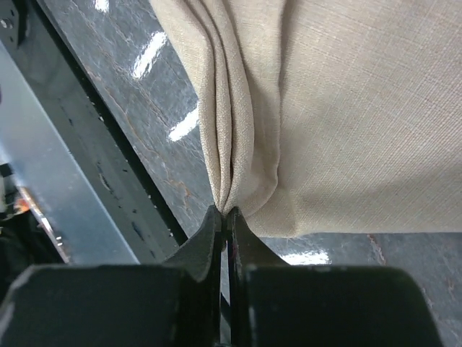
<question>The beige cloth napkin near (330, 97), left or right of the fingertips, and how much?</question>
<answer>4.9 centimeters to the right</answer>
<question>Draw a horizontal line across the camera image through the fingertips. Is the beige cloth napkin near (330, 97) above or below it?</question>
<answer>above</answer>
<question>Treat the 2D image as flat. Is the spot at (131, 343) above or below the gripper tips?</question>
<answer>below</answer>
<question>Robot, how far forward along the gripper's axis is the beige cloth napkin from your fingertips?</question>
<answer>3.0 centimeters</answer>
